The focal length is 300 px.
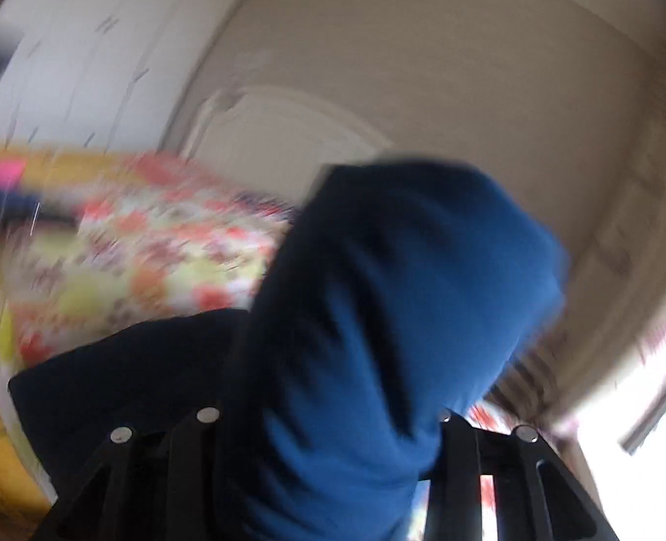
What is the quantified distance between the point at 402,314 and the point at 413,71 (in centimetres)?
149.3

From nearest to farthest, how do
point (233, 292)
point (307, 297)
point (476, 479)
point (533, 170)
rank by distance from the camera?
point (476, 479) → point (307, 297) → point (233, 292) → point (533, 170)

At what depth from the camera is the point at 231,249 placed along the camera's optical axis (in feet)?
1.785

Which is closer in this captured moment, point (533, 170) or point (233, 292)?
point (233, 292)

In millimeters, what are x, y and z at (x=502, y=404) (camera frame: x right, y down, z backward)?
(580, 444, -832)

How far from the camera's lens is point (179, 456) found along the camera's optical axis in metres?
0.059

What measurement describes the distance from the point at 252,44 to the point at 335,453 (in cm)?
208.7

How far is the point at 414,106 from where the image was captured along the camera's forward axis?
1.189 m

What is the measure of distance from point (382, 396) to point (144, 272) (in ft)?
1.332

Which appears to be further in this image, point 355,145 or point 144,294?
point 355,145

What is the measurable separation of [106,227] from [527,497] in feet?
1.746

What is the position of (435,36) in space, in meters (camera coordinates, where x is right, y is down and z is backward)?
(0.511, -1.151, -1.089)

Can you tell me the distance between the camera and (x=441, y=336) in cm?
7.5

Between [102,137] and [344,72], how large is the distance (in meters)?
1.437

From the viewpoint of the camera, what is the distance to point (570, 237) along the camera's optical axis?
96.7 centimetres

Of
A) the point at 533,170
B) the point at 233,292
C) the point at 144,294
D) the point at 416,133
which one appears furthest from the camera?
the point at 416,133

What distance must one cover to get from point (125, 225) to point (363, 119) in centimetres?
117.2

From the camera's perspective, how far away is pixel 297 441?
0.207 ft

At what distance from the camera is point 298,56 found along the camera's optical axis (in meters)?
1.369

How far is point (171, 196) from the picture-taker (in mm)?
594

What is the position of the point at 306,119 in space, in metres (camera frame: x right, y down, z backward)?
(-0.126, -0.745, -1.355)

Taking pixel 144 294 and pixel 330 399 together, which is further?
pixel 144 294

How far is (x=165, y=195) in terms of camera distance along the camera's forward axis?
1.923 ft
